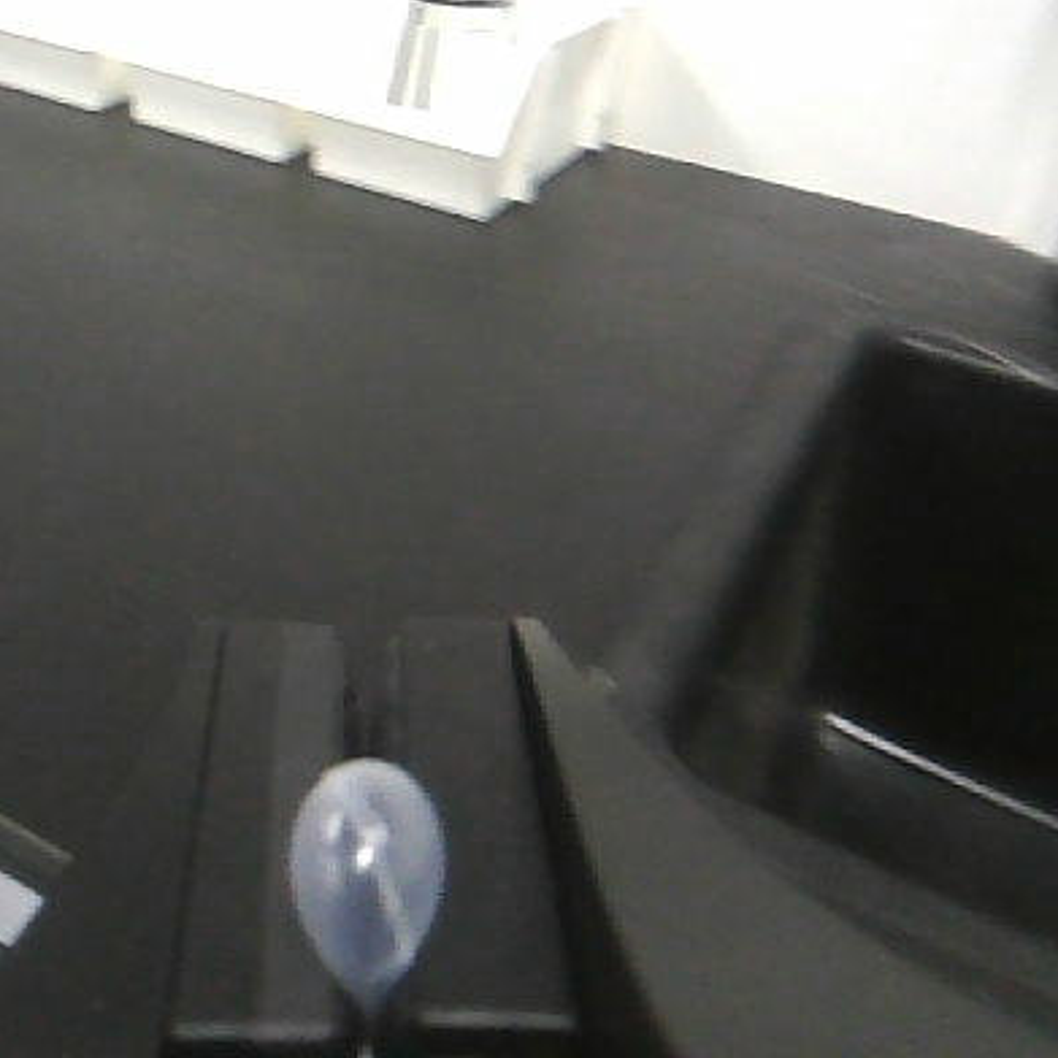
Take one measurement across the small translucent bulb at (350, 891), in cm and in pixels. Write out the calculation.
True size: about 1.0 cm
Endpoints: (293, 891), (442, 891)
Apparent size = 442 - 293 = 149 px
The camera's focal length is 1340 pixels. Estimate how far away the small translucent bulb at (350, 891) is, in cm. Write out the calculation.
Depth = focal length * true size / apparent size = 1340 * 1.0 / 149 = 9.0 cm
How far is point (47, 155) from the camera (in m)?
0.886
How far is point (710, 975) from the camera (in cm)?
7.4
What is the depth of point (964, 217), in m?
0.885
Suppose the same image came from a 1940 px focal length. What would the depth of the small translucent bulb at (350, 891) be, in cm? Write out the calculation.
Depth = focal length * true size / apparent size = 1940 * 1.0 / 149 = 13.0 cm
